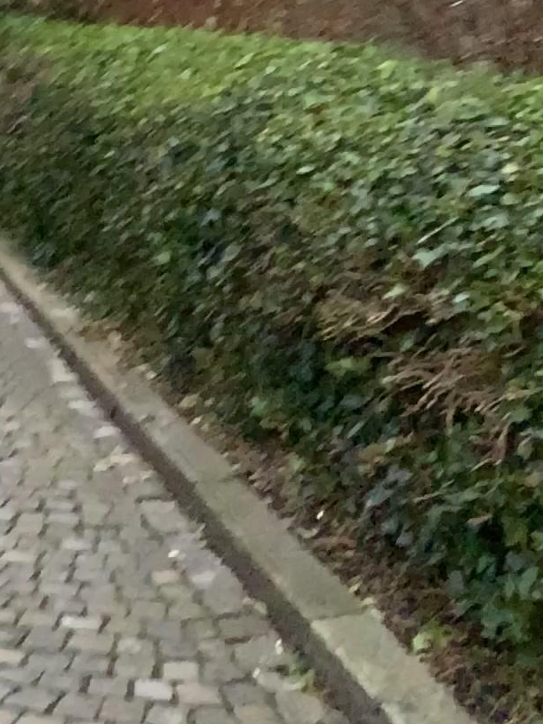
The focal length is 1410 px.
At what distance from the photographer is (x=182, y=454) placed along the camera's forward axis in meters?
4.63

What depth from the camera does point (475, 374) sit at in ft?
11.1

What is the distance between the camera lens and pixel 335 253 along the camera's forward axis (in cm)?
423

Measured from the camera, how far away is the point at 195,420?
15.9 feet

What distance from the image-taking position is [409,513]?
354 cm

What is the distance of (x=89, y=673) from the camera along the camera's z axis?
3262 millimetres

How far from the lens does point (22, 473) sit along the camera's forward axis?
177 inches

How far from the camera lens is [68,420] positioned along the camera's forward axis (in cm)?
497

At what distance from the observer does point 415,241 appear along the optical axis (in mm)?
3686
